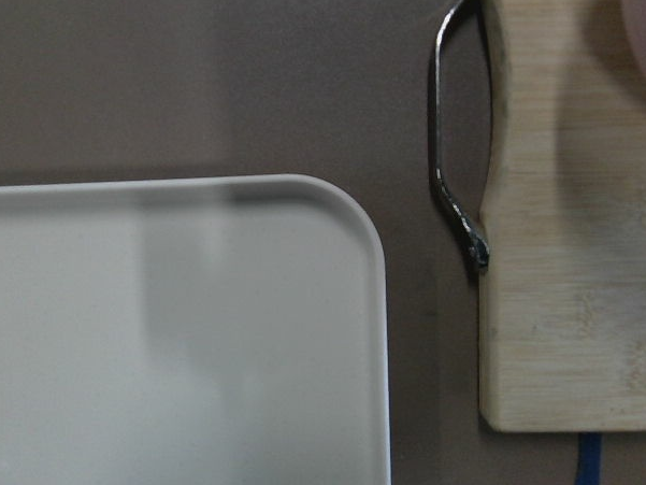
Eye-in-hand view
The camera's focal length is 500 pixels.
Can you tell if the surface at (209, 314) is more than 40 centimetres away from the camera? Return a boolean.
False
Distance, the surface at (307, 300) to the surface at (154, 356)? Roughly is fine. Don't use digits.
Six centimetres.
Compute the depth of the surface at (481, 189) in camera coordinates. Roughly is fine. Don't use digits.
Nineteen centimetres.
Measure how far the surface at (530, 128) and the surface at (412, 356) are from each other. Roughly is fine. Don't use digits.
Nine centimetres.
